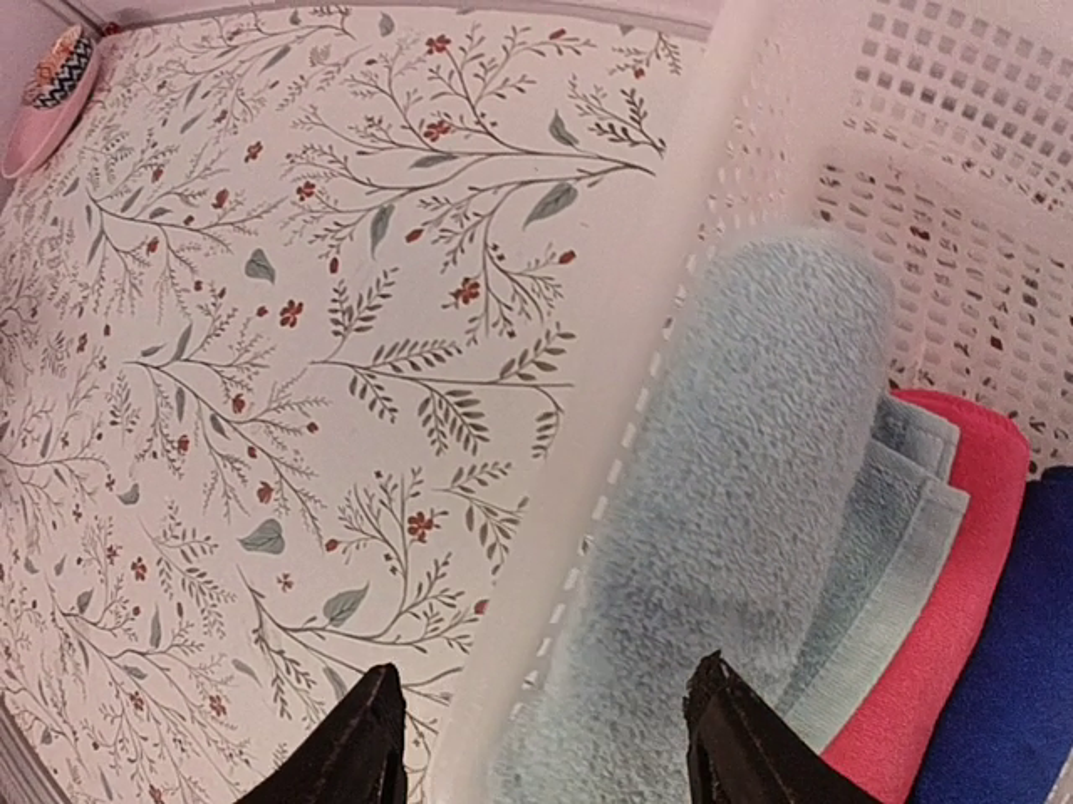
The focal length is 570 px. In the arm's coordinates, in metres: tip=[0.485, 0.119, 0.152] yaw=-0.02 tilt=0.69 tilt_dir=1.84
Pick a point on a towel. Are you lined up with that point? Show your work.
Towel: pixel (877, 752)
Going straight down, the gripper lands at: (624, 593)
Offset right in the image ≈ 0.087 m
Offset up in the image ≈ -0.050 m
Image right, in the arm's axes = (cos(yaw), sin(yaw)) = (cos(-0.02), sin(-0.02)) = (1.000, -0.020)
Image up, in the arm's axes = (-sin(yaw), cos(yaw)) = (0.020, 1.000)
Move = offset right · image right + offset up · image up = 0.087 · (1.000, -0.020) + (-0.050) · (0.020, 1.000) = (0.086, -0.052) m
Target = tip + move = (0.485, 0.119) + (0.086, -0.052) = (0.571, 0.067) m
Length of the move = √(0.086² + (-0.052)²) = 0.100 m
Lined up (within 0.02 m)? 0.100 ≥ 0.02, so no
